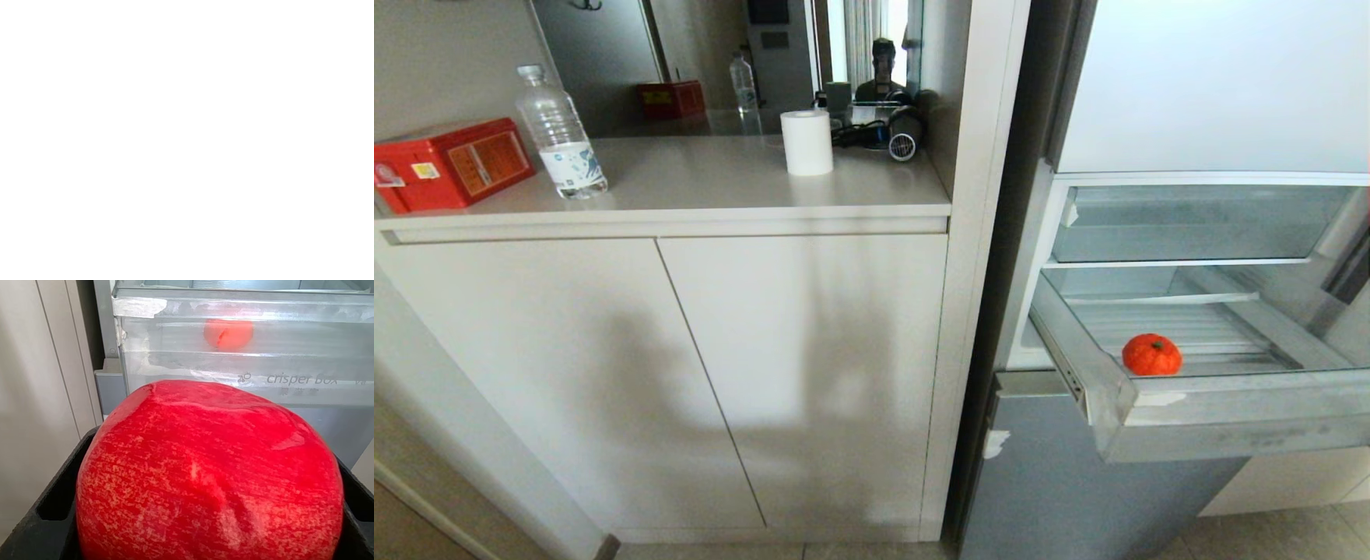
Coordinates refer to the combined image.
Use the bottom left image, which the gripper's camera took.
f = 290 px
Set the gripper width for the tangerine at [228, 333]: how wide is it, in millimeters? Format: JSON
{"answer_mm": 33}

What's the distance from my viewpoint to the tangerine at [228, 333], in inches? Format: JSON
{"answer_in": 12.8}

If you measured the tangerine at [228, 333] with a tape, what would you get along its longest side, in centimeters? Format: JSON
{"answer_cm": 5.4}

